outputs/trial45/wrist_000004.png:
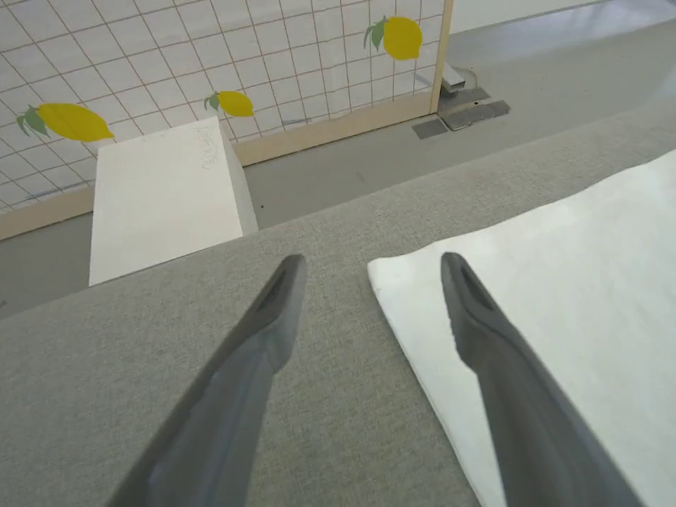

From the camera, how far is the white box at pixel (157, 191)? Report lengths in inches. About 23.0 inches.
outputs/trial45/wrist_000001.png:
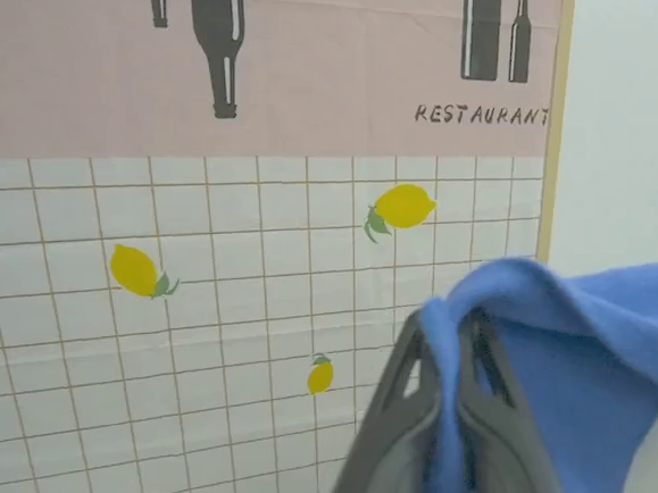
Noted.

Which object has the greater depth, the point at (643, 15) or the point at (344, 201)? The point at (643, 15).
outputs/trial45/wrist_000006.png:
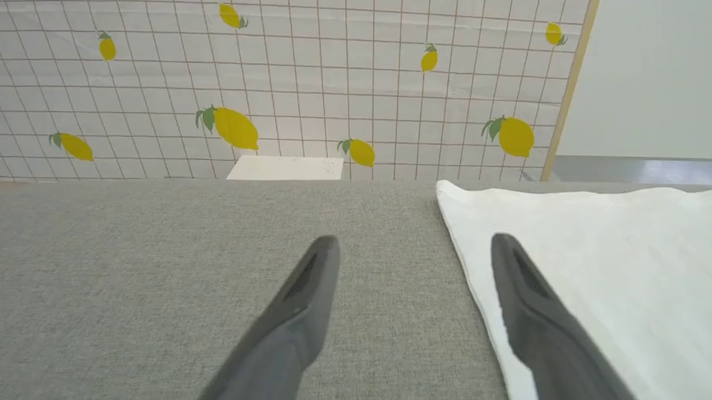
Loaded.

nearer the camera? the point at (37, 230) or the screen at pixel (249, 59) The point at (37, 230).
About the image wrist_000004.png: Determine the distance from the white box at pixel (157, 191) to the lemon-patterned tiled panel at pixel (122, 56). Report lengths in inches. About 8.2 inches.
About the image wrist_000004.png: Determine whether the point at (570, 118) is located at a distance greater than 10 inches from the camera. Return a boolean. True
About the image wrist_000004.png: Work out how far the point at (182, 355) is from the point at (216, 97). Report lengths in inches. About 21.8 inches.
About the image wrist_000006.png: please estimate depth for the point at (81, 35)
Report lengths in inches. About 30.1 inches.
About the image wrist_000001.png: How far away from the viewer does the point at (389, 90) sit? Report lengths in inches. About 23.9 inches.
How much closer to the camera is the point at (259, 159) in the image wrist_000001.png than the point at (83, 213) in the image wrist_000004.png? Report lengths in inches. 6.2 inches.
